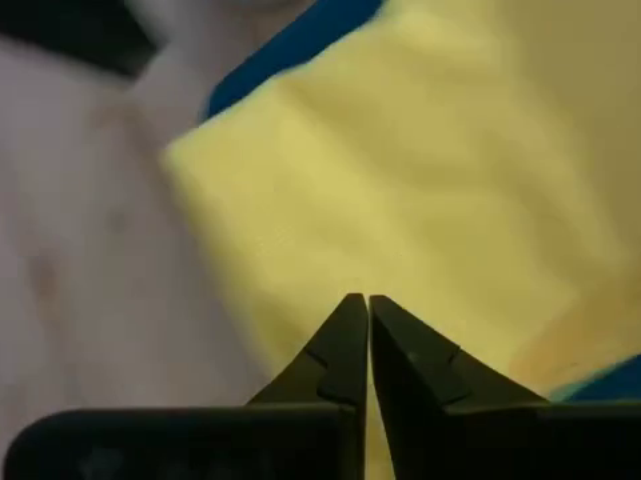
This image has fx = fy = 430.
- depth of the spot at pixel 335,90
Use m.
- ~0.15 m
- Depth to the spot at pixel 564,24, please. Use m.
- ~0.14 m
- The spot at pixel 273,282 to the spot at pixel 564,24, how far (m)?
- ~0.13 m
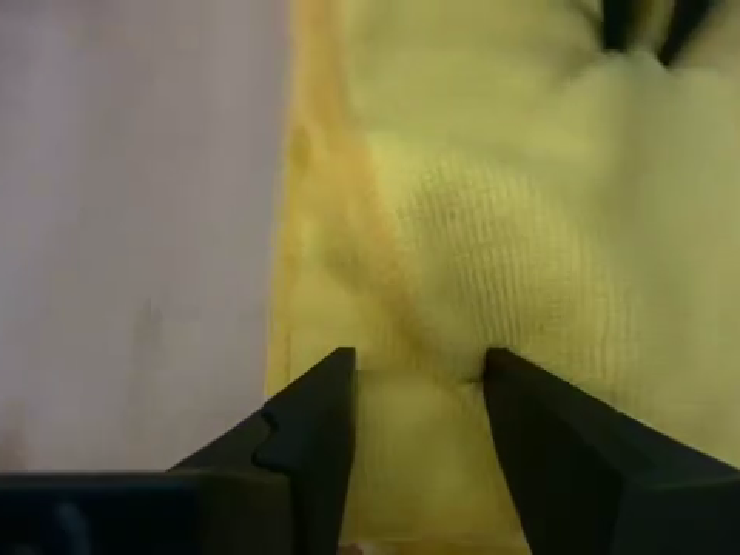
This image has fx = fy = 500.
- depth of the spot at pixel 350,77
Use m.
- ~0.14 m
- Depth to the spot at pixel 127,306, please. Use m.
- ~0.12 m
- The spot at pixel 127,306 to the spot at pixel 407,506, how far (m)?
- ~0.08 m
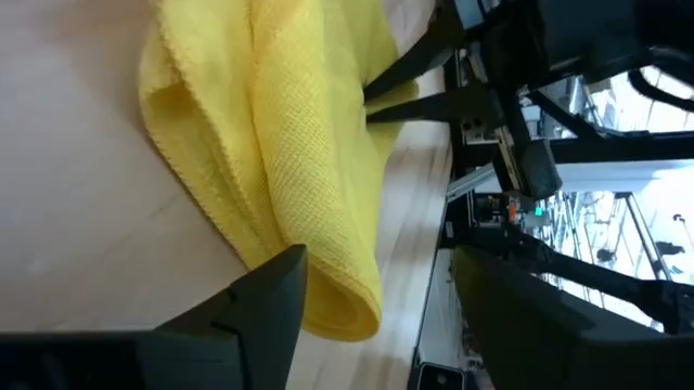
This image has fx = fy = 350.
- depth of the spot at pixel 492,359
Use m.
- ~0.08 m
- Depth to the spot at pixel 118,348, please. Use m.
- ~0.03 m
- The spot at pixel 254,334 to the spot at pixel 527,329, how far (m)?
- ~0.05 m
